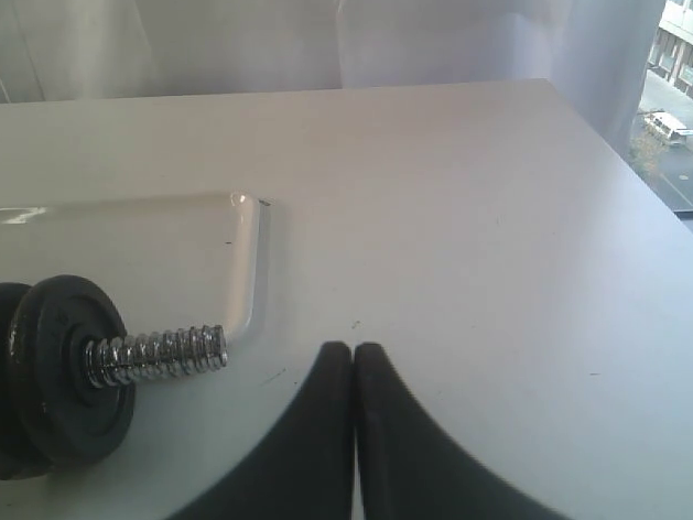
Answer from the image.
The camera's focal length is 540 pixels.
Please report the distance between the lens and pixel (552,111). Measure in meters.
0.68 m
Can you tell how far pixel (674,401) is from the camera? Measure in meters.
0.33 m
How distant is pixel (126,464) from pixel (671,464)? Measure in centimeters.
30 cm
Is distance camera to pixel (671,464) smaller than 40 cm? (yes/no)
Yes
